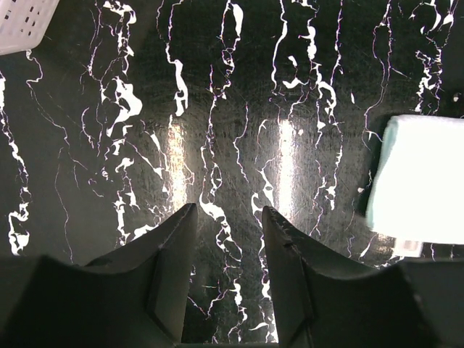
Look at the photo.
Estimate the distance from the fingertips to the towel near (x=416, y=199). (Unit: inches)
9.1 inches

